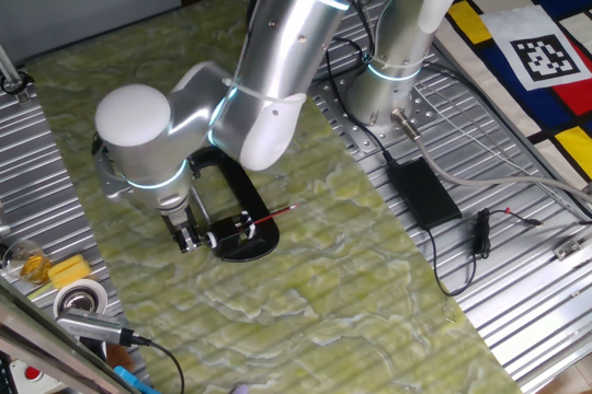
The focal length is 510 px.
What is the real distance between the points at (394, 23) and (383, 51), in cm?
7.1
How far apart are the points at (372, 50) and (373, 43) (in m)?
0.018
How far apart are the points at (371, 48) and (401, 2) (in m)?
0.151
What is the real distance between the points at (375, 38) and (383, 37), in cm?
2.6
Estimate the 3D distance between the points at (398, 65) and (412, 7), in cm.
14.9
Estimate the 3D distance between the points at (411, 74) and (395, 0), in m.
0.194
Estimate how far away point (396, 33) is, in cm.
97.9
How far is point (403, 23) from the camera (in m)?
0.954
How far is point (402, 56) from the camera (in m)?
1.017
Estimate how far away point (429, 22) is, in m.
0.933
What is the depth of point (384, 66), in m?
1.056
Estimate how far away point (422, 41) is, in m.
0.985
